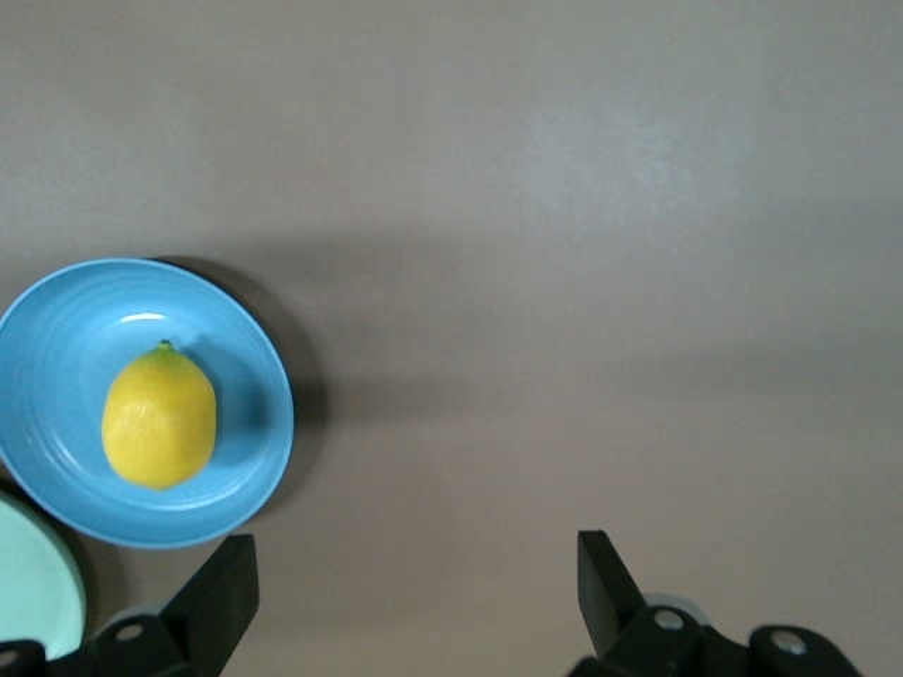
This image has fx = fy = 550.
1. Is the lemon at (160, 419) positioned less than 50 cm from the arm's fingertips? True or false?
True.
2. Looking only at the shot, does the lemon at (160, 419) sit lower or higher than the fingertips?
Higher.
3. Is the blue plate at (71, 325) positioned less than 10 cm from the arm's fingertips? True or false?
False.
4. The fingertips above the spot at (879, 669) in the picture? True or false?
True.
